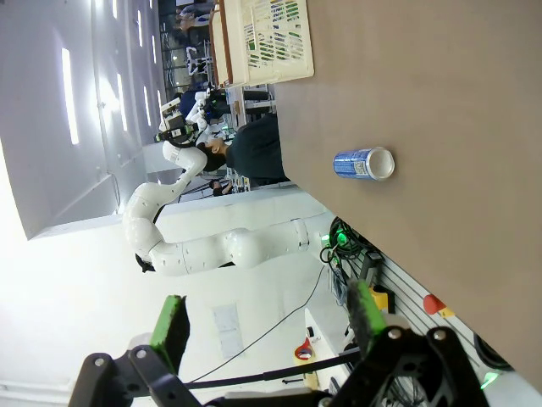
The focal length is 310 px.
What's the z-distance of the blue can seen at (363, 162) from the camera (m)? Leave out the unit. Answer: 0.455
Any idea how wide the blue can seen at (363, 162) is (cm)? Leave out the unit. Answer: 4.7
